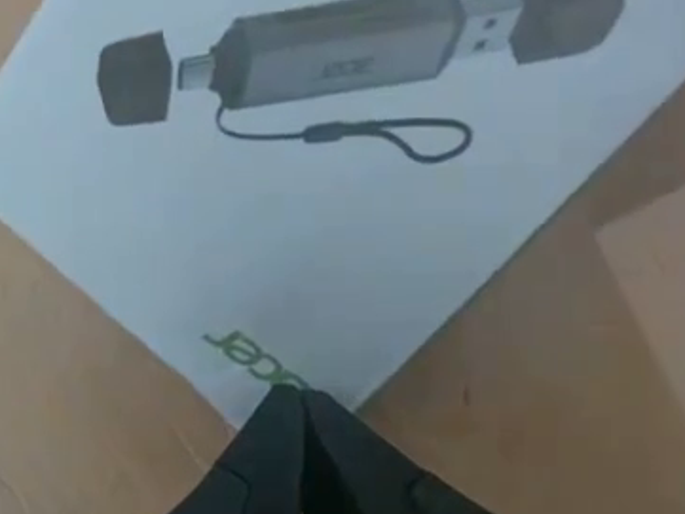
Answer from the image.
pre-approach TCP alignment for the white square card located at (350,190) (meters) = right: 0.004, up: 0.042
